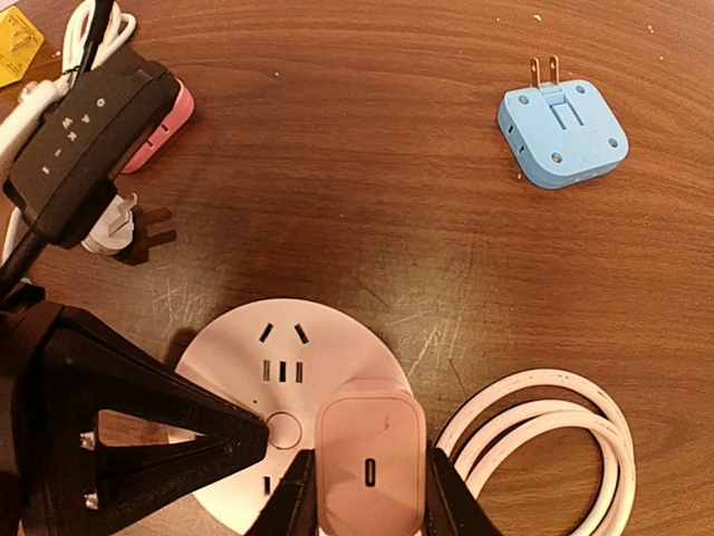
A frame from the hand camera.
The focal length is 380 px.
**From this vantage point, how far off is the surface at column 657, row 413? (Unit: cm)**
It's roughly 14.3 cm from the lens.

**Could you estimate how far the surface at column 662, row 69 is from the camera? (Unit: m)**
0.192 m from the camera.

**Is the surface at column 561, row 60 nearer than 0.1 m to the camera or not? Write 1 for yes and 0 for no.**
0

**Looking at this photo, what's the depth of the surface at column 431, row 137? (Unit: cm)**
Depth: 18.5 cm.

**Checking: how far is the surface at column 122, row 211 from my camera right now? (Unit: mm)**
About 170 mm from the camera.

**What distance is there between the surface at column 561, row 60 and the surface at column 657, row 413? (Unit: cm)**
Around 21.5 cm.

